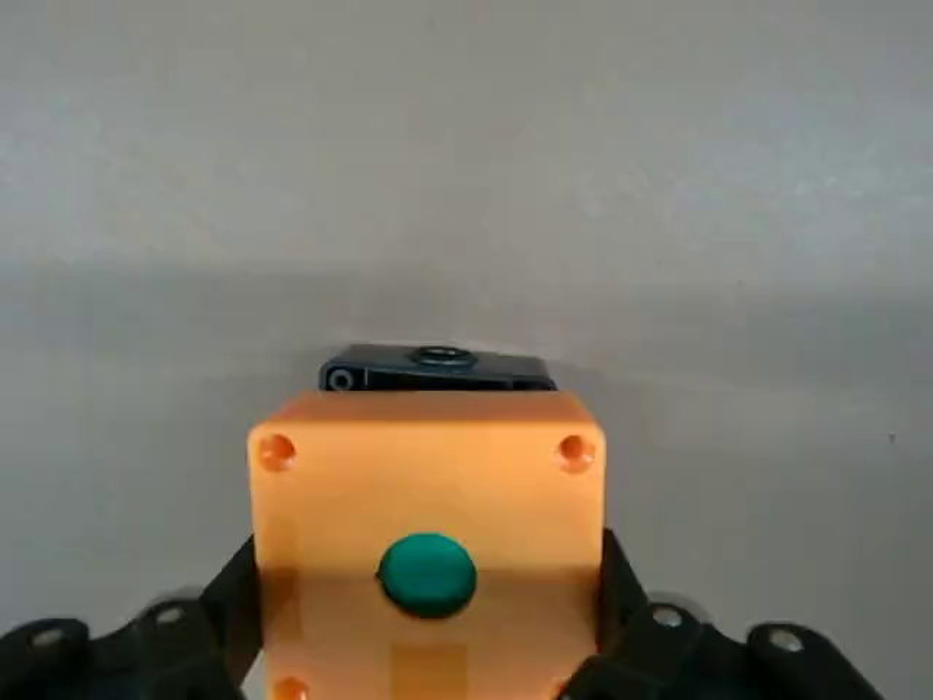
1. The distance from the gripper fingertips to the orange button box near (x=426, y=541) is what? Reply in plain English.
The distance separating the orange button box from the fingertips is 0.033 m.
